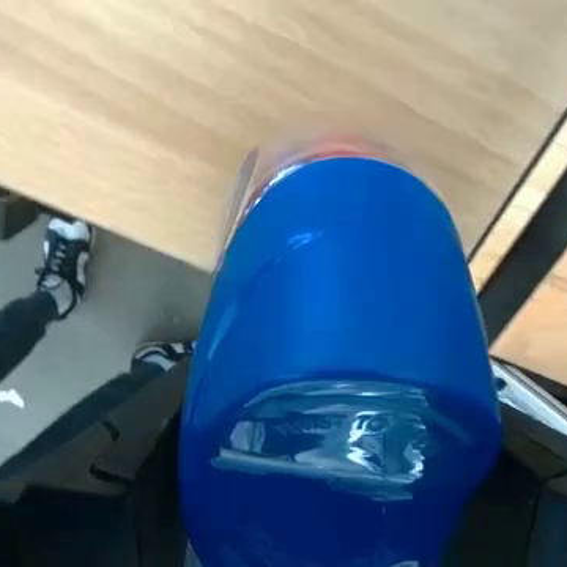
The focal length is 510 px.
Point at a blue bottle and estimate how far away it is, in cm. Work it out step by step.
Position in the image: (340, 419)
Edge pixels: (194, 356), (487, 356)
Size in the image = 487 - 194 = 293 px
Actual size ≈ 3.6 cm
Depth = focal length · actual size / size in the image = 510 · 3.6 / 293 = 6.3 cm
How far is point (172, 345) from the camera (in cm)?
129.5
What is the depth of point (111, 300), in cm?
127.5
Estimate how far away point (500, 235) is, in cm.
14.1
